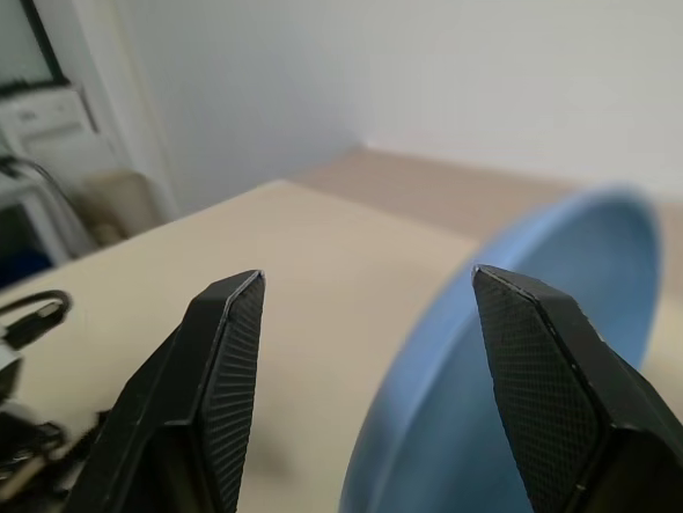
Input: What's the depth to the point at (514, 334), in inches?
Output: 3.2 inches
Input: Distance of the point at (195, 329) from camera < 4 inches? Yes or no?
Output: yes
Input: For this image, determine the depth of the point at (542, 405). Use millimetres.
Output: 71 millimetres
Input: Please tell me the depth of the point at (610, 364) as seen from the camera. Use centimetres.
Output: 6.5 centimetres
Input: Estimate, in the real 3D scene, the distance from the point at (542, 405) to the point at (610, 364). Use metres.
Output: 0.012 metres
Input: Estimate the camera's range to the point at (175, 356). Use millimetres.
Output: 65 millimetres
